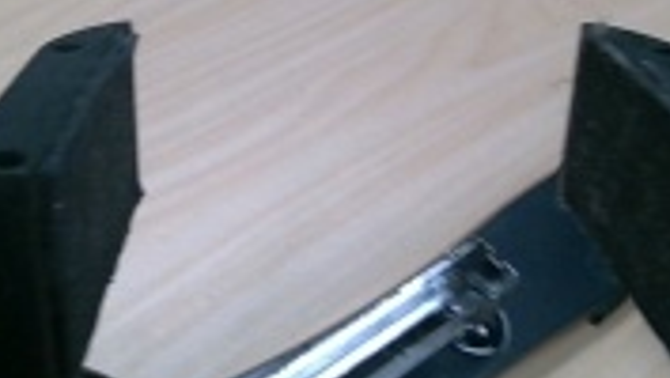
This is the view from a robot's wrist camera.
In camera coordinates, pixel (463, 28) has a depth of 381 millimetres.
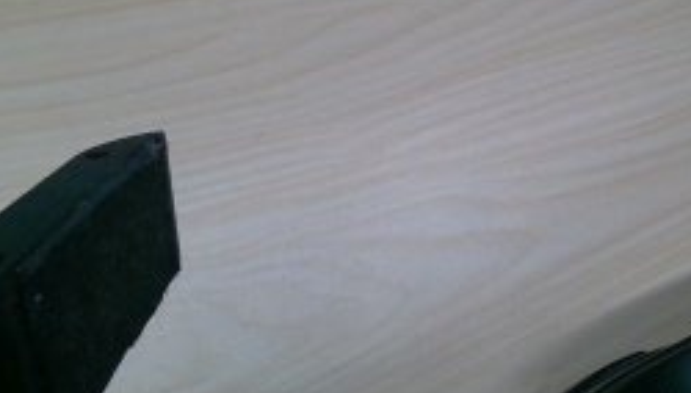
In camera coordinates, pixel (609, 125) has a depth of 263 millimetres.
